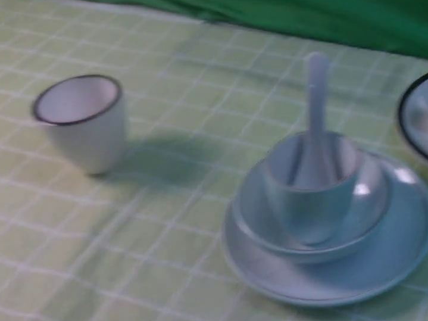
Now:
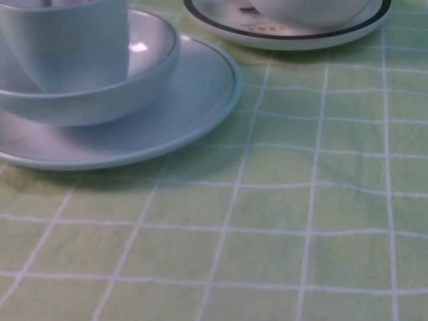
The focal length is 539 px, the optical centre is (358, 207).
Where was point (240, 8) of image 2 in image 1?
out of view
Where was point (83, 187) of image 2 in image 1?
[299, 311]
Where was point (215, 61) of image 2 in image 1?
[411, 193]
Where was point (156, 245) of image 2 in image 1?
out of view
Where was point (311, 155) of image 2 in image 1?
out of view
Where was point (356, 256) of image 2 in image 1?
out of view
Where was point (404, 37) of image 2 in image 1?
out of view
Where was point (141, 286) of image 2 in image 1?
out of view
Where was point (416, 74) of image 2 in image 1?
out of view
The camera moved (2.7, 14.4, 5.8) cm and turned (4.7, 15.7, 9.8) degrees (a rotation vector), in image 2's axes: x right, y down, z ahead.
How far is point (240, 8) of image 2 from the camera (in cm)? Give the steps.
Match in image 1: out of view, so can't triangulate
Depth by eye: about 50.7 cm
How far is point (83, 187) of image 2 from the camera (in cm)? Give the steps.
Match in image 1: (299, 311)
Lens distortion: small
Corrected for the turn = (299, 311) rotated by (-4.7, -15.7, -9.8) degrees = (164, 389)
Disparity in y = 389 - 187 = 202 px
Pixels from centre = 389 - 207 = 182 px
Depth = (focal length * move down - pixels from centre * move ahead) / disparity = (539 * 14.4 - 182 * 5.8) / 202 = (7761.6 - 1055.6) / 202 = 6706 / 202 = 33.2 cm
